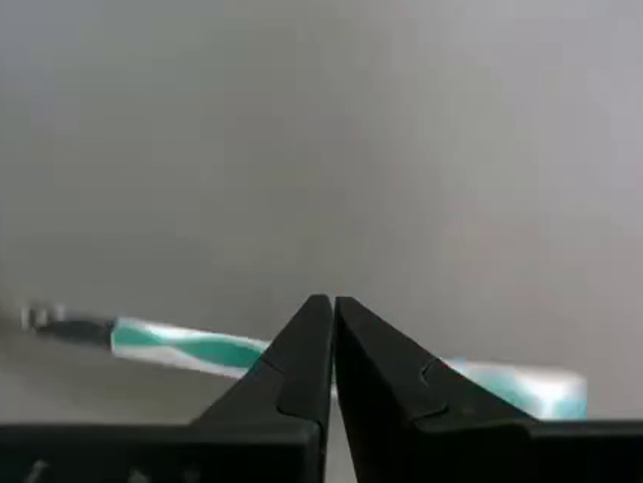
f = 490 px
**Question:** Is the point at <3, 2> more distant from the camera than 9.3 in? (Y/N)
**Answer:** N

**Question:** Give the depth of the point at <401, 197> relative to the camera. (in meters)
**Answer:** Looks like 0.124 m.

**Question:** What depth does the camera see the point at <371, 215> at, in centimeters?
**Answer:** The point at <371, 215> sits about 12.1 cm away.

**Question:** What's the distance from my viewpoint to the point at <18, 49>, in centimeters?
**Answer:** 9.7 cm from the camera.

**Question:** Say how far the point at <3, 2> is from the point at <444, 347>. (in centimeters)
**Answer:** They're about 12.7 cm apart.

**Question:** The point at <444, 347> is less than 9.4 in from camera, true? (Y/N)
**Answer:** Y

